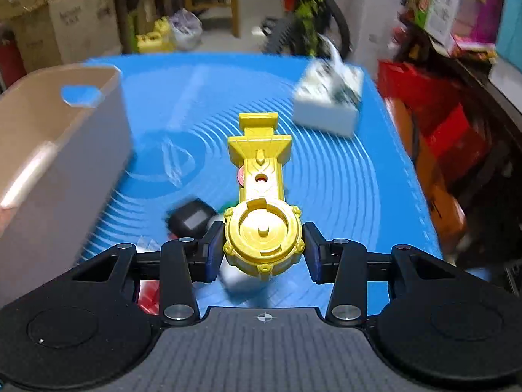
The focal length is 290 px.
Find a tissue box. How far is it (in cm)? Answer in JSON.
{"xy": [324, 108], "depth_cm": 37.5}
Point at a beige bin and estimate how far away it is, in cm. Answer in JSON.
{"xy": [34, 143], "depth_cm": 33.3}
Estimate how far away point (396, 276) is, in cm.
7.7
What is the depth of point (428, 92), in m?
0.896
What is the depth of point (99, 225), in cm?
27.4
